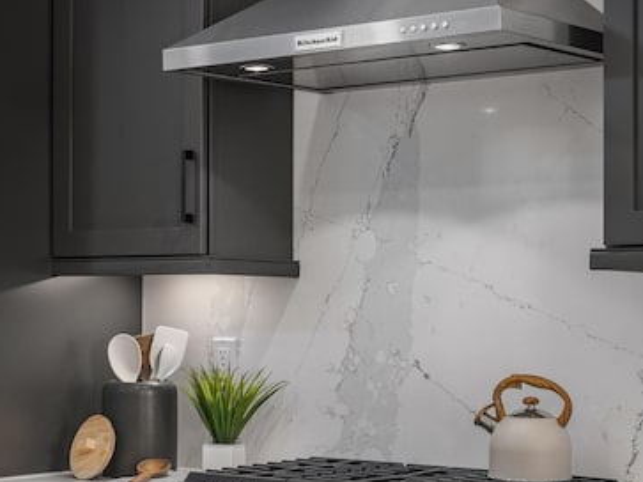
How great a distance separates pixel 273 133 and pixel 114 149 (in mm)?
383

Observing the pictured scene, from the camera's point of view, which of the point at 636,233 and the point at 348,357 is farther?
the point at 348,357

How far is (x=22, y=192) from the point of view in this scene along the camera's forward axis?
11.8 ft

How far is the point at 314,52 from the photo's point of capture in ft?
9.76

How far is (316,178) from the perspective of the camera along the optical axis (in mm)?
3580

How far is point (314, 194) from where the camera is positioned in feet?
11.7

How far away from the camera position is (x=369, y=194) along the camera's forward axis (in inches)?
137

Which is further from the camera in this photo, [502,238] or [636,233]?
[502,238]

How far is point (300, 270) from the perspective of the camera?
11.8 feet

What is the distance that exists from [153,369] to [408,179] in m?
0.80

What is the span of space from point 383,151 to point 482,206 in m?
0.31

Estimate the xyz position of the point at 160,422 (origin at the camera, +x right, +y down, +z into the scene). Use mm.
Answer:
(-388, 437, 3564)

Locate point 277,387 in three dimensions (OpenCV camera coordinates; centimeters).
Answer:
(-11, 36, 363)

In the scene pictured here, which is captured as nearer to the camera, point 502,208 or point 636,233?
point 636,233

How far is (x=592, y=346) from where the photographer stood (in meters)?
3.10

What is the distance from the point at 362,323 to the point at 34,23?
3.58ft

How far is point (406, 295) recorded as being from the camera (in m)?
3.40

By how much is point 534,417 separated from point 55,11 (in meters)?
1.59

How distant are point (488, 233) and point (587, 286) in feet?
0.90

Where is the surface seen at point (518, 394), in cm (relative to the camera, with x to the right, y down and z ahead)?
(43, 33, 320)

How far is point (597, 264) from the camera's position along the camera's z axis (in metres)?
2.73
